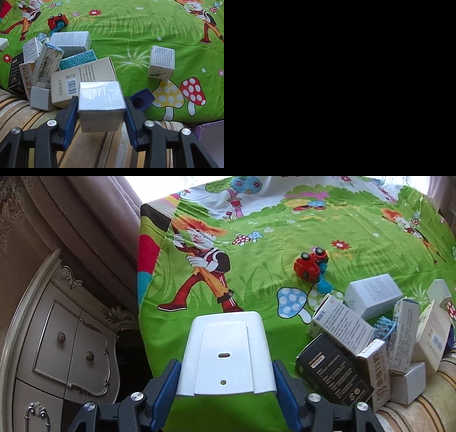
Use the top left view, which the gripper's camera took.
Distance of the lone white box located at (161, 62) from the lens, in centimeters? 18.0 cm.
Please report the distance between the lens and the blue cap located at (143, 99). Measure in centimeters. 17.3 cm.
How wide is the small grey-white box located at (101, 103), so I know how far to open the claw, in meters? 0.039 m.
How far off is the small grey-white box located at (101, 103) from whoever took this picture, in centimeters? 10.1 cm.
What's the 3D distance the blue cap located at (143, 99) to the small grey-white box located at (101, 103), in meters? 0.095 m.
